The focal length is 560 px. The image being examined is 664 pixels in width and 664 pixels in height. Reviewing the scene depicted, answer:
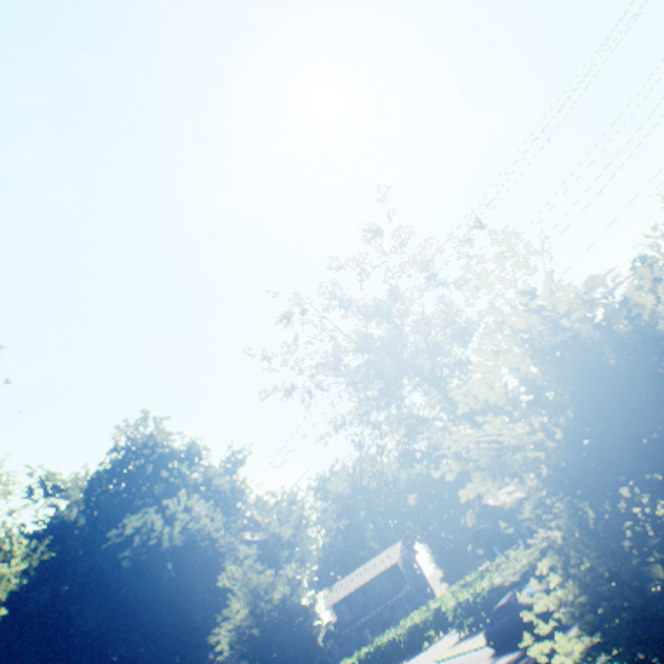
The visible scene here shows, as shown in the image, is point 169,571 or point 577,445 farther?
point 169,571

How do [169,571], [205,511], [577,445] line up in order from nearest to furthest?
[577,445] < [169,571] < [205,511]

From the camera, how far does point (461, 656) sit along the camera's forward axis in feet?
103

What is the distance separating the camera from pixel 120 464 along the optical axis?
4985 cm

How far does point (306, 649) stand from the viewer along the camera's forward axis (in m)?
19.6

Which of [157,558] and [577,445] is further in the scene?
[157,558]

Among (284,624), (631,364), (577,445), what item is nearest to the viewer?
(631,364)

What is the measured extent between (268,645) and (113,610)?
71.0ft

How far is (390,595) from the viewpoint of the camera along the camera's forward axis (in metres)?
72.6

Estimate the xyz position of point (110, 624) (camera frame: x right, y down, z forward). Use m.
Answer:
(-13.51, 18.01, 38.76)

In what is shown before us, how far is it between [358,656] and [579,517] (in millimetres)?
60132

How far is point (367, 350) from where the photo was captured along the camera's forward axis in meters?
33.3

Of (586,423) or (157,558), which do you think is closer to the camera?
(586,423)

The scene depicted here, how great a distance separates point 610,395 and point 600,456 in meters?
0.43

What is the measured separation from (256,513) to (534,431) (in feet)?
169

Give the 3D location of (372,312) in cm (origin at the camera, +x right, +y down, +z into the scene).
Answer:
(243, -128, 3064)

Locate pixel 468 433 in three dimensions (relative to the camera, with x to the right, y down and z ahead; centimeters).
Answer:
(120, 84, 478)

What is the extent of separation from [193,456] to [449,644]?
85.0 feet

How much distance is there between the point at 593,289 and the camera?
176 inches

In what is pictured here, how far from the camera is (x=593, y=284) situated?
418 centimetres

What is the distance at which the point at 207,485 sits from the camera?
52.4 m

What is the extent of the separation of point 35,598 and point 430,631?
1207 inches

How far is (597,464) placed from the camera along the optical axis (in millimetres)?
3988
